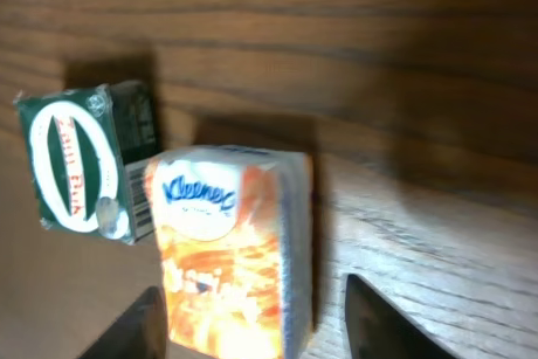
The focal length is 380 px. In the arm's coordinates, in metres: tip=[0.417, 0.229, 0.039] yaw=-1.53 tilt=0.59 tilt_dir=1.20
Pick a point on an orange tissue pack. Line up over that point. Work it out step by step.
Orange tissue pack: at (227, 192)
Spot straight below the gripper: (284, 275)
Error right in the picture ≈ -0.016 m
Error up in the picture ≈ 0.025 m
Picture right, in the arm's axes = (cos(yaw), sin(yaw)) = (cos(-1.53), sin(-1.53)) = (0.041, -0.999)
Picture up, in the arm's axes = (-sin(yaw), cos(yaw)) = (0.999, 0.041)
Move = error right × picture right + error up × picture up = -0.016 × (0.041, -0.999) + 0.025 × (0.999, 0.041) = (0.024, 0.017) m
Target = tip + move = (0.417, 0.229) + (0.024, 0.017) = (0.441, 0.246) m
Length of the move = √(0.024² + 0.017²) = 0.029 m
Lined up before the move (within 0.02 m)? 0.029 ≥ 0.02, so no
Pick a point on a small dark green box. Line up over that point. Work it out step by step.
Small dark green box: at (89, 128)
Spot straight below the gripper: (284, 275)
Error right in the picture ≈ -0.086 m
Error up in the picture ≈ 0.041 m
Picture right, in the arm's axes = (cos(yaw), sin(yaw)) = (cos(-1.53), sin(-1.53)) = (0.041, -0.999)
Picture up, in the arm's axes = (-sin(yaw), cos(yaw)) = (0.999, 0.041)
Move = error right × picture right + error up × picture up = -0.086 × (0.041, -0.999) + 0.041 × (0.999, 0.041) = (0.037, 0.088) m
Target = tip + move = (0.417, 0.229) + (0.037, 0.088) = (0.454, 0.317) m
Length of the move = √(0.037² + 0.088²) = 0.095 m
Lined up before the move (within 0.02 m)? 0.095 ≥ 0.02, so no
